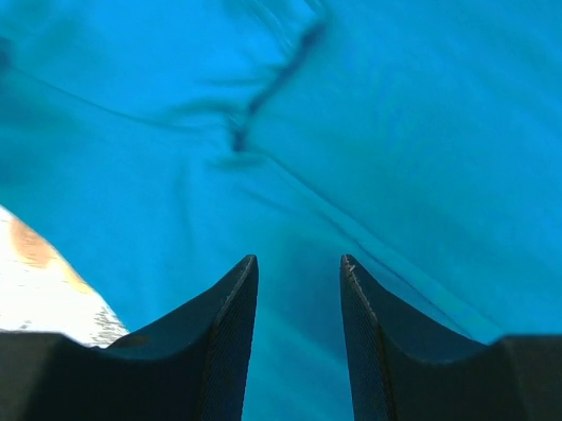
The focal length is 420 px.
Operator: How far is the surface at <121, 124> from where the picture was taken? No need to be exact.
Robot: 0.21 meters.
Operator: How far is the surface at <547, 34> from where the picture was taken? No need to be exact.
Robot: 0.14 meters.
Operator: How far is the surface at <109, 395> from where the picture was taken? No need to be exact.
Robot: 0.05 meters.
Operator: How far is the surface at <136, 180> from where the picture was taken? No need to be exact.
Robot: 0.21 meters.
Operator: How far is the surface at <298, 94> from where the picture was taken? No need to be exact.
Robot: 0.17 meters.
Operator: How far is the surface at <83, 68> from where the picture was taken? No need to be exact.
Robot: 0.22 meters.
